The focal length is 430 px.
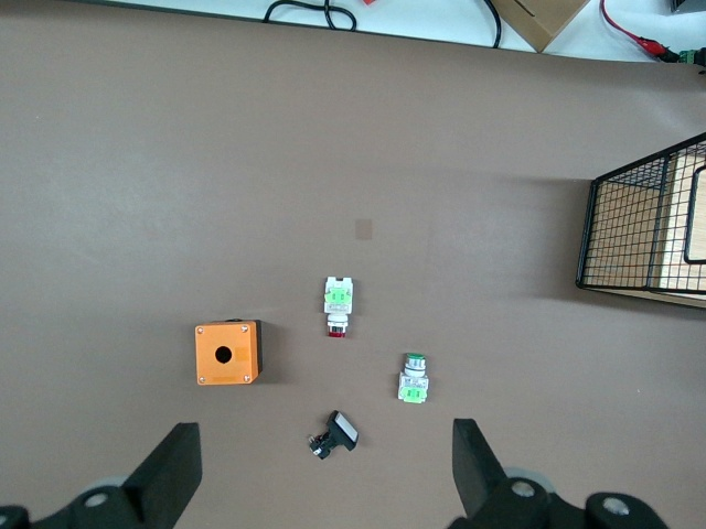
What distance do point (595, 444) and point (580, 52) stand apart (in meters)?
0.57

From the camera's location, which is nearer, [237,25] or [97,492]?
[97,492]

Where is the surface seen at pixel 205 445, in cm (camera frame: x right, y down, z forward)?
(-21.5, 25.2, 60.7)

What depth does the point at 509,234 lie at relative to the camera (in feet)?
2.00

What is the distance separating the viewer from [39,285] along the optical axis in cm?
60.7

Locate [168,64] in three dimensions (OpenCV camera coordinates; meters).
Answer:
(-0.271, -0.295, 0.610)

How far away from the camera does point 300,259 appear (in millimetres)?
610

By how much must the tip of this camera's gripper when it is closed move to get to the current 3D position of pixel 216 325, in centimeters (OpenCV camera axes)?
(-16.9, 1.0, 38.4)

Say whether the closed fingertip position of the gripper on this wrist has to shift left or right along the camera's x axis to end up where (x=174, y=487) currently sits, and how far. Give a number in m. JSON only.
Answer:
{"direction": "left", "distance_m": 0.045}

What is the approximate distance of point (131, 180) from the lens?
60.9 cm

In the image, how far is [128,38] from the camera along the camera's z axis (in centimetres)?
61.0

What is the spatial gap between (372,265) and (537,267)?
0.24m

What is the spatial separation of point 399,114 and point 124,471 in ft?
2.12

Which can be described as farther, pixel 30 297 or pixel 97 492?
pixel 30 297

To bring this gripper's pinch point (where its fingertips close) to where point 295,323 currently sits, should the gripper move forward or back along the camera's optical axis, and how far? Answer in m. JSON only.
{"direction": "forward", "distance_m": 0.445}

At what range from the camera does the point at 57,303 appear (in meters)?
0.61

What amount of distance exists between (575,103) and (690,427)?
494 millimetres

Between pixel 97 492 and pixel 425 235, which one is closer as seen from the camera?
pixel 97 492

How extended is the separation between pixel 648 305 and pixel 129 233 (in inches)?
29.58

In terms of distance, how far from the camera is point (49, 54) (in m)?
0.61

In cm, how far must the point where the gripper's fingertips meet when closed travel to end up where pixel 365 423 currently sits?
47.1

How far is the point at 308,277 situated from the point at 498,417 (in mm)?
337

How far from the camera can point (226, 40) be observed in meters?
0.61

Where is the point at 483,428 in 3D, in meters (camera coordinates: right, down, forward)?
(0.182, 0.227, 0.608)

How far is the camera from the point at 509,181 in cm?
61.0
